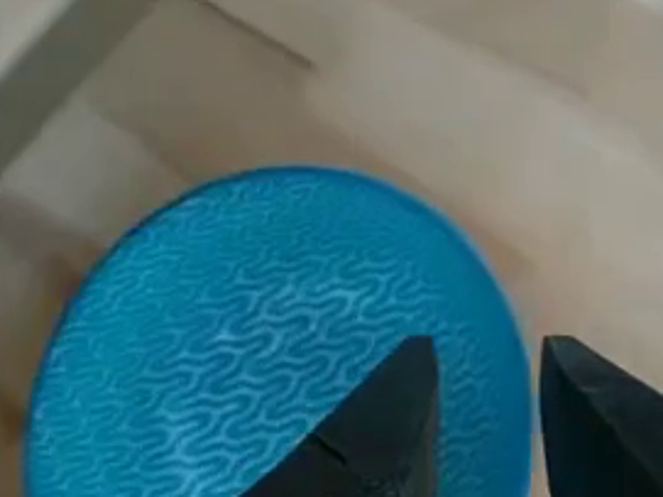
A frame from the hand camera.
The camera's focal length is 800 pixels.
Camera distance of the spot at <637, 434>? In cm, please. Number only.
7.4
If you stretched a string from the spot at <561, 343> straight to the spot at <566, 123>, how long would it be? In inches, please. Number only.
5.8
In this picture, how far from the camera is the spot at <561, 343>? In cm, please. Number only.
10.3
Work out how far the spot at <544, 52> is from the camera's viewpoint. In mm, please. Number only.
246
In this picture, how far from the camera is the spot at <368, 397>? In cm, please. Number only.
8.5
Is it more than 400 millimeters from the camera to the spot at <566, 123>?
no
